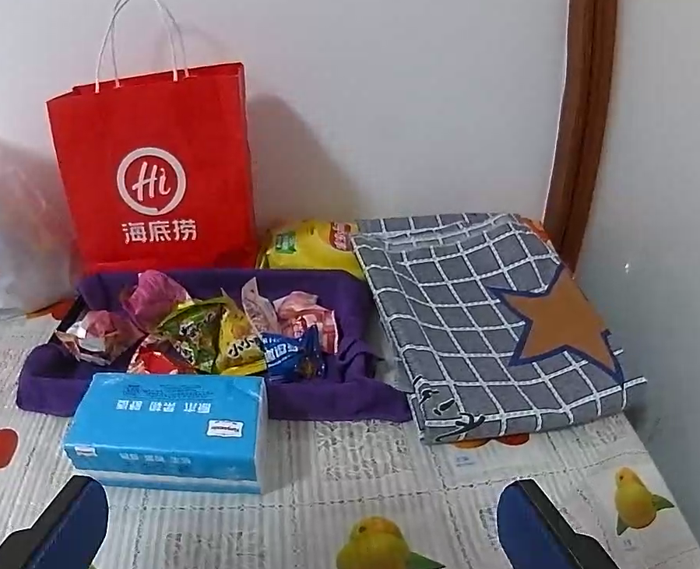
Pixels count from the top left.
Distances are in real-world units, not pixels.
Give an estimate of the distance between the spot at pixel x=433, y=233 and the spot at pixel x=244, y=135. 27.4 centimetres.
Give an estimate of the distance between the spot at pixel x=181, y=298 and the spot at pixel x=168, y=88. 22.9 centimetres.
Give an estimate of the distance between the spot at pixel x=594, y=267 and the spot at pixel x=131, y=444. 66.6 centimetres.
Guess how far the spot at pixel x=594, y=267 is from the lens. 67.4 centimetres.
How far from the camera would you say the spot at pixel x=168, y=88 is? 45.2 centimetres.
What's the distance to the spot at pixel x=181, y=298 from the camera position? 49.0 centimetres.
